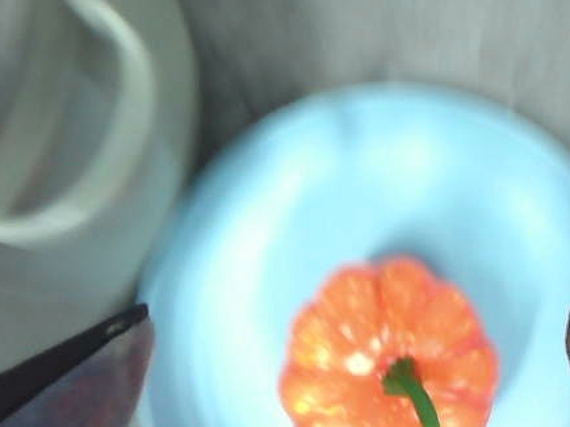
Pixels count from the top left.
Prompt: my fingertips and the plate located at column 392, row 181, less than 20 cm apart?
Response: yep

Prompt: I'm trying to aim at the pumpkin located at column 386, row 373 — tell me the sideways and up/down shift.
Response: Lining the jaws up with the pumpkin located at column 386, row 373 requires a translation of 0.8 cm to the right and 4.9 cm down.

